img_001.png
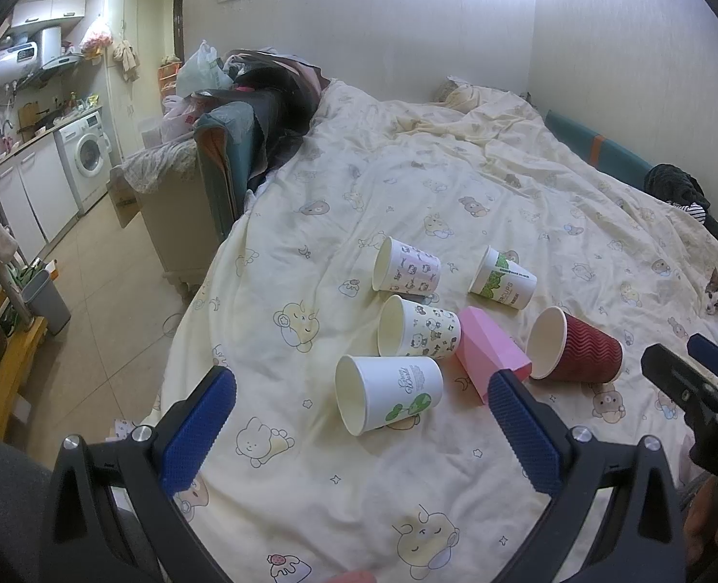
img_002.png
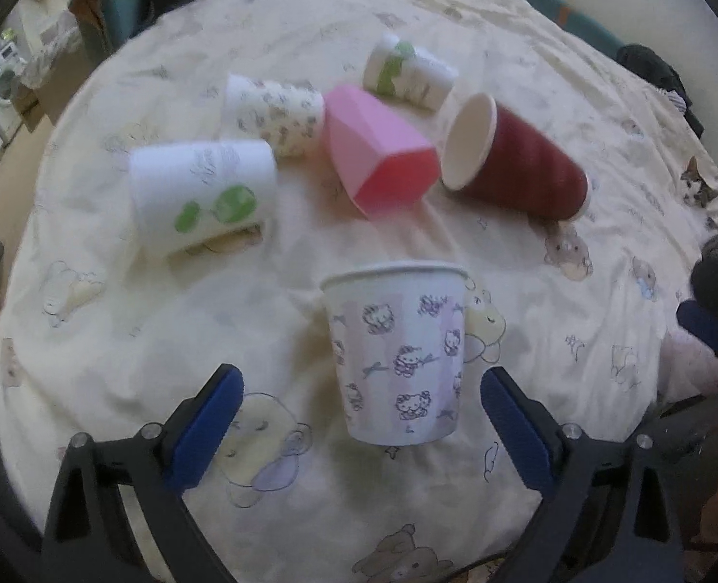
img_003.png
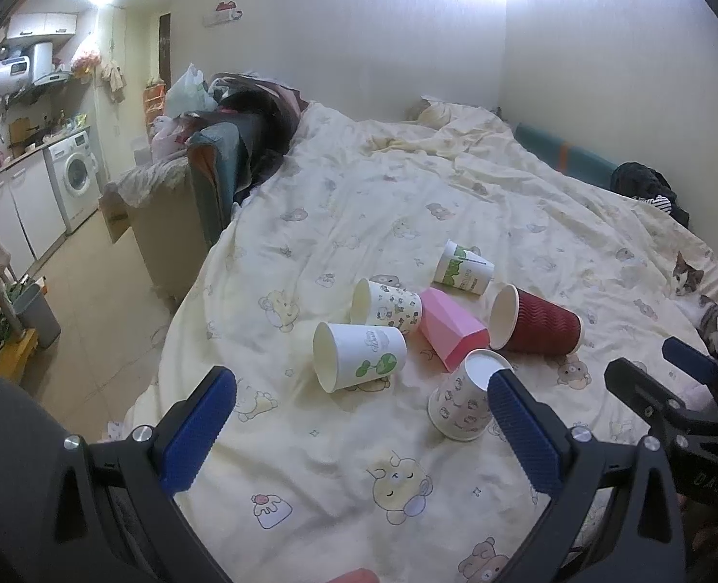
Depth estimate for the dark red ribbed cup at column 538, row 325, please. approx. 31 cm
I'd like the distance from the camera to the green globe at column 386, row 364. approx. 29 cm
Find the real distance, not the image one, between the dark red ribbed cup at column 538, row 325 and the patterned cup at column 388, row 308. approx. 19 cm
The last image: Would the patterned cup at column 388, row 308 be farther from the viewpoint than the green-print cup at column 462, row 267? no
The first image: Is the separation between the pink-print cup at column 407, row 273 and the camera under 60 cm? yes
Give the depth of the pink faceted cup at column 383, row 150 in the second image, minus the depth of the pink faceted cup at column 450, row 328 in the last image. -16 cm
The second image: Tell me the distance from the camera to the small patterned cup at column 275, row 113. approx. 16 cm
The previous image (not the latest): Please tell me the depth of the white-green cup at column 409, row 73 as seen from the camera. approx. 22 cm
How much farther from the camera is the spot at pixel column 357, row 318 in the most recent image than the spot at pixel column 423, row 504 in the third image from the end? 16 cm
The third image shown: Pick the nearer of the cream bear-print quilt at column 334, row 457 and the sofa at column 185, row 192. the cream bear-print quilt
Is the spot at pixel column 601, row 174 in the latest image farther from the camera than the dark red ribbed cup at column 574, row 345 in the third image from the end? yes
